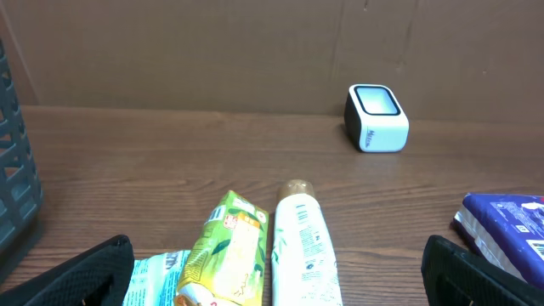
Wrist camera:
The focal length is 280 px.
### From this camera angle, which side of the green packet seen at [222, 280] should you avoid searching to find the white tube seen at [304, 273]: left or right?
left

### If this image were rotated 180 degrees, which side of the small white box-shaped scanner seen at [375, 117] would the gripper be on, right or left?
right

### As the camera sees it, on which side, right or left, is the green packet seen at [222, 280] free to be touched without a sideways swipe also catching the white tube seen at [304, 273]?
left

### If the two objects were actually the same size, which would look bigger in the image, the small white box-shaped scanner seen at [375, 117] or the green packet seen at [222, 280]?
the green packet

